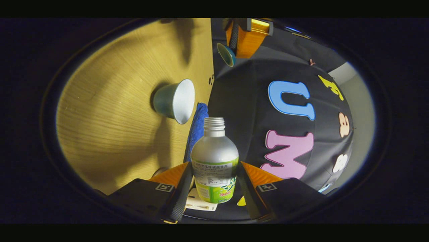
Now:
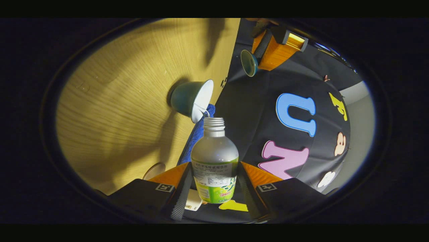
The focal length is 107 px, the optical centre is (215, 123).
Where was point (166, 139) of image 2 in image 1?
[161, 145]
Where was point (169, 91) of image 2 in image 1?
[151, 98]
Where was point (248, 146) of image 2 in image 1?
[250, 139]
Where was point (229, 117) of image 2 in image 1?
[225, 113]
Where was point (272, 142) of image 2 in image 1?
[273, 131]
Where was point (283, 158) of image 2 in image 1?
[288, 146]
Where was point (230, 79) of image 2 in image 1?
[217, 76]
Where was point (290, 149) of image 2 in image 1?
[294, 136]
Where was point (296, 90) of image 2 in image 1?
[284, 77]
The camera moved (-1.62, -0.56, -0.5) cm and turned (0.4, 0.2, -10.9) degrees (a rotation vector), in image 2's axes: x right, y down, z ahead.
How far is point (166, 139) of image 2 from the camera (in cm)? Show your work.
Match in image 1: (161, 145)
Lens distortion: too large to triangulate
Estimated depth ≈ 17.7 cm
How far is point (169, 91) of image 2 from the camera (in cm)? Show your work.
Match in image 1: (151, 98)
Lens distortion: too large to triangulate
Estimated depth ≈ 12.1 cm
